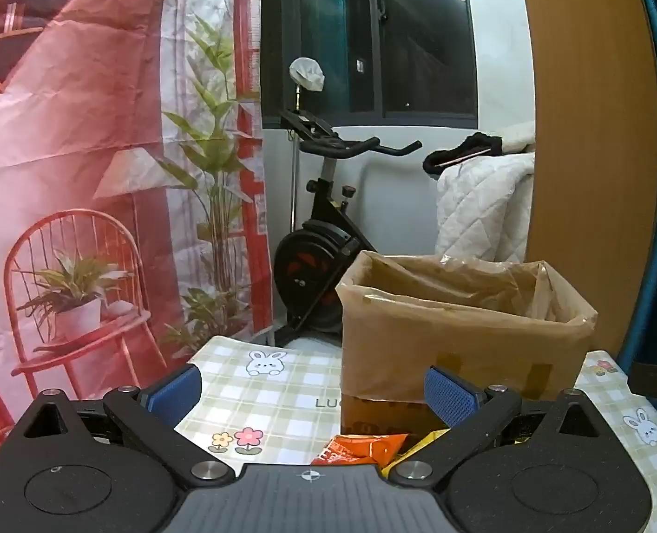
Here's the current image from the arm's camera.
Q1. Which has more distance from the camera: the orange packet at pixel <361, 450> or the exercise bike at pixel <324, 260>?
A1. The exercise bike

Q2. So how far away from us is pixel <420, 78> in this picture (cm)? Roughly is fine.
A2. 145 centimetres

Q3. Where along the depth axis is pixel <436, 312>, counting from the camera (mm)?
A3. 329 millimetres

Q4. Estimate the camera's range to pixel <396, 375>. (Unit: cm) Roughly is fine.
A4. 36 centimetres

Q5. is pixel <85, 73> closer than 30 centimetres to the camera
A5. Nope

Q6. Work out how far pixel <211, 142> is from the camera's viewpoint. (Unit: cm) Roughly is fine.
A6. 101 centimetres

